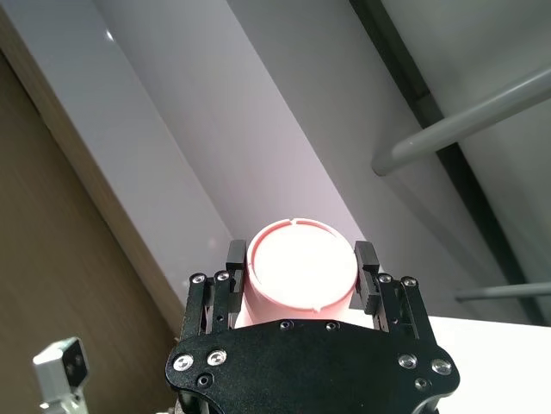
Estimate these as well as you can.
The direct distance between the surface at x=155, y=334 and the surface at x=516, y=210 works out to 102 cm.
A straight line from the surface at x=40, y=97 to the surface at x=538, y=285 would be 130 cm long.
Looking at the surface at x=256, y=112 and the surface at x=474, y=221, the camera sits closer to the surface at x=256, y=112.
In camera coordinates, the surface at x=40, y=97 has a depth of 96 cm.
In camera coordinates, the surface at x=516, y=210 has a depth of 79 cm.
